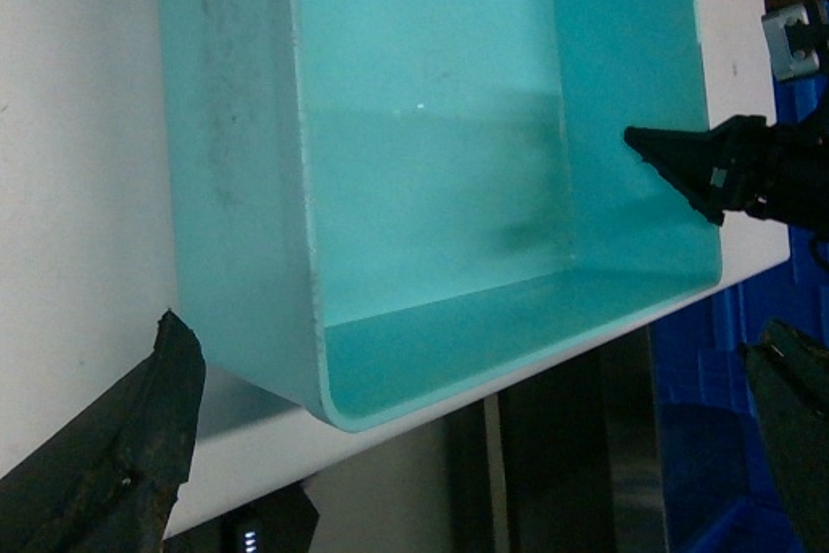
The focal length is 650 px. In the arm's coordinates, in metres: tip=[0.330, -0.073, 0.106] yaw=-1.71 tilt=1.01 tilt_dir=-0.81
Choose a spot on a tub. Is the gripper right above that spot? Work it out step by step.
Tub: pixel (424, 94)
Going straight down, the gripper lands at: (93, 352)
Offset right in the image ~ 0.163 m
Offset up in the image ~ 0.133 m
Image right, in the arm's axes = (cos(yaw), sin(yaw)) = (cos(-1.71), sin(-1.71)) = (-0.139, -0.990)
Image up, in the arm's axes = (-sin(yaw), cos(yaw)) = (0.990, -0.139)
Move = offset right * image right + offset up * image up = 0.163 * (-0.139, -0.990) + 0.133 * (0.990, -0.139) = (0.109, -0.180) m
Goal = tip + move = (0.330, -0.073) + (0.109, -0.180) = (0.439, -0.253) m
Length of the move = sqrt(0.109**2 + (-0.180)**2) = 0.210 m
Lined up (within 0.02 m)? 0.210 >= 0.02, so no
